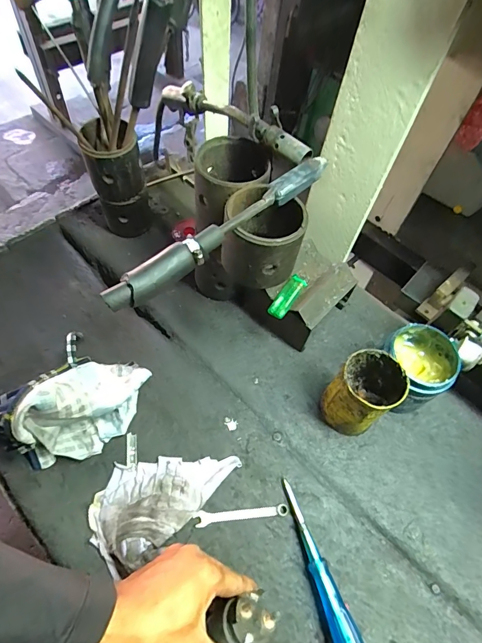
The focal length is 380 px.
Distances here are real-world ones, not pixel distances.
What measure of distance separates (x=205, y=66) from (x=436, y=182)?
7.052 ft

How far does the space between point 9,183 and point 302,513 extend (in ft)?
8.69

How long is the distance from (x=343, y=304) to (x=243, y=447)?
28.4 centimetres

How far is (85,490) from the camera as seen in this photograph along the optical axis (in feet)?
1.55

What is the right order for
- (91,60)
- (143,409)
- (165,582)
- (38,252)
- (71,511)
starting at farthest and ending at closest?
(38,252) > (143,409) > (71,511) > (91,60) > (165,582)

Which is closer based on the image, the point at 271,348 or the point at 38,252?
the point at 271,348

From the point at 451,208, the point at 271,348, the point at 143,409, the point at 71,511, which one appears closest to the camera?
the point at 71,511

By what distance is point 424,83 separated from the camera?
0.52m

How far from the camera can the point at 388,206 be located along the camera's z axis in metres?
1.01

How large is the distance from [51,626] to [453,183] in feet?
8.31

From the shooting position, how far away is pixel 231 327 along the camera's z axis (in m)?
0.59

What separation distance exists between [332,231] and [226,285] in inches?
12.32

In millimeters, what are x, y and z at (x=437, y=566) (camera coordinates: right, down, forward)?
(230, 286, 448)

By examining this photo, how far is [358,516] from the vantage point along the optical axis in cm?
47.5

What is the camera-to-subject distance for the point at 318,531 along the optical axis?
0.46m

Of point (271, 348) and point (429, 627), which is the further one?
point (271, 348)

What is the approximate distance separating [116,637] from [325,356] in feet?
1.35

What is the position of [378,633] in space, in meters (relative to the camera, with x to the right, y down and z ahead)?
(0.149, 0.337, 0.413)

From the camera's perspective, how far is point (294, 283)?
0.54m

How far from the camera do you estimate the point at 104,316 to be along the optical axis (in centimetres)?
59.1

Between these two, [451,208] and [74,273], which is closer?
[74,273]

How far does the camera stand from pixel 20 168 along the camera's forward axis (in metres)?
2.44

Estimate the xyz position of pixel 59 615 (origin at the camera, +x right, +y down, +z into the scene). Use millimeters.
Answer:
(-141, 228, 298)
